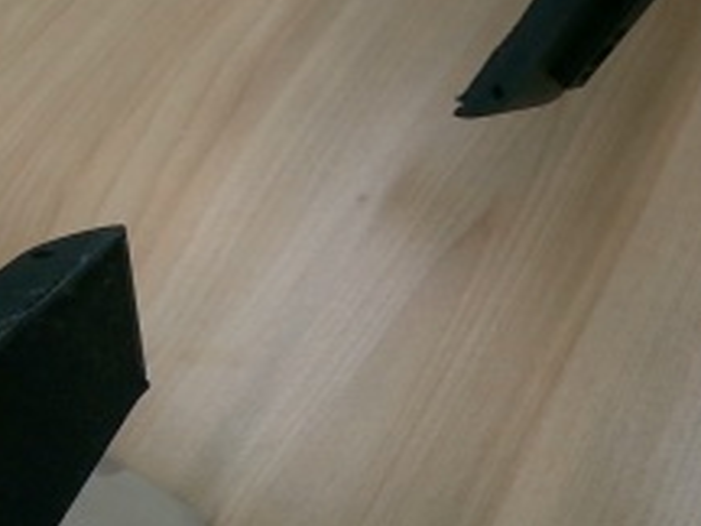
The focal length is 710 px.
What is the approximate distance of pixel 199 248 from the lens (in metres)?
0.228

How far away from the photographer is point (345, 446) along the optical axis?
7.30 inches

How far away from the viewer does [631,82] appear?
0.715ft

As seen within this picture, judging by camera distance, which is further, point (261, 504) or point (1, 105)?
point (1, 105)

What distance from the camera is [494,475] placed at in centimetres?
17.3

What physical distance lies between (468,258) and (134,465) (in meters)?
0.109

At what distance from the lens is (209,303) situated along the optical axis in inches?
8.56

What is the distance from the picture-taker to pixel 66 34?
301 mm

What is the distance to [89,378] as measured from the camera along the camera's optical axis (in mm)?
81

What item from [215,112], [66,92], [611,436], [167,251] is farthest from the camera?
[66,92]

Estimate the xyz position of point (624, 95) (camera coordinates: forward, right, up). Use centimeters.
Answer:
(21.6, 8.7, 5.3)

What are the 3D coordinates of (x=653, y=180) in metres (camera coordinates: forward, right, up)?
(0.199, 0.089, 0.024)

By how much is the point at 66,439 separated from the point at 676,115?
0.195 meters

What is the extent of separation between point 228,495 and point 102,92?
0.167 m

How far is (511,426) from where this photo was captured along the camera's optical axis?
17.7cm

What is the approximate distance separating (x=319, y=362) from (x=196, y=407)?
3.7cm

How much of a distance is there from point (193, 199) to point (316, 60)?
6.8cm

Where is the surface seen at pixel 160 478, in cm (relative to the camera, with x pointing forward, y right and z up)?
(19.4, -5.1, -5.8)

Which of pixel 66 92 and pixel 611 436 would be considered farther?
pixel 66 92

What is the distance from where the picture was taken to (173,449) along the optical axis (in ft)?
0.647

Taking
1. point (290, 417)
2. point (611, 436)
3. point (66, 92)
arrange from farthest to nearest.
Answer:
point (66, 92), point (290, 417), point (611, 436)

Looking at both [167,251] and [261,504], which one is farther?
[167,251]

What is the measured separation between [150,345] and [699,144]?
0.174 meters
